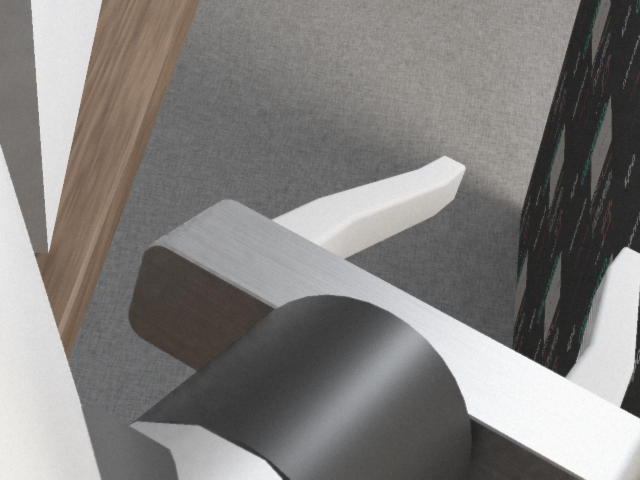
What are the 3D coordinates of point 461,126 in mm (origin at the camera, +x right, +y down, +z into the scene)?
(182, -146, 1737)

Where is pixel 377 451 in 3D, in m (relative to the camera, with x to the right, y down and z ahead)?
(0.012, 0.046, 0.294)

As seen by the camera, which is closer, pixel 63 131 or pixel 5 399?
pixel 5 399

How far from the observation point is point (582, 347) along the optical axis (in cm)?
41.3

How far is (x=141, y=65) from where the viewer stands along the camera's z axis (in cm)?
71.9

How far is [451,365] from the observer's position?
35.1 cm

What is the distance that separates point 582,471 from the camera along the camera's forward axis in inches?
12.92

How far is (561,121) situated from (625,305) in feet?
3.270

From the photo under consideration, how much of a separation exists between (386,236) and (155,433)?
18.3cm

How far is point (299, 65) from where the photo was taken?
179.4cm

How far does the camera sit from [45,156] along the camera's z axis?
0.586 m

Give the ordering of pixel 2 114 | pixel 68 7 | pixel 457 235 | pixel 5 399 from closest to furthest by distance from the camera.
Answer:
pixel 5 399
pixel 2 114
pixel 68 7
pixel 457 235

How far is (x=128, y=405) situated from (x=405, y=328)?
108.1cm

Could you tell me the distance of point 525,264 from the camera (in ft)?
4.903

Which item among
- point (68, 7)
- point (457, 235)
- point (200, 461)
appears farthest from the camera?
point (457, 235)

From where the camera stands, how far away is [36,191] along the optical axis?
1.935 feet

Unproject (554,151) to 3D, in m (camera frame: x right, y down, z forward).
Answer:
(0.245, -0.092, 1.411)

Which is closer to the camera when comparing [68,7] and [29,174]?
[29,174]

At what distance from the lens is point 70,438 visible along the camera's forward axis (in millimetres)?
224

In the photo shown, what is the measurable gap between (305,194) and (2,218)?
4.583 ft

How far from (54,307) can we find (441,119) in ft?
3.919

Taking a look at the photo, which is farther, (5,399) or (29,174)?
(29,174)

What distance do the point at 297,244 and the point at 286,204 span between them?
4.025 ft
